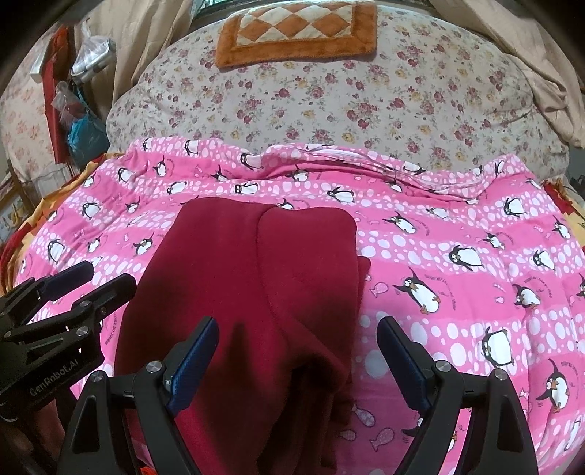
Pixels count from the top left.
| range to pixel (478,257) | 0.234 metres |
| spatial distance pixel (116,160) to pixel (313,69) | 0.567 metres |
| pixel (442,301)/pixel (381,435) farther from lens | Pixel (442,301) |
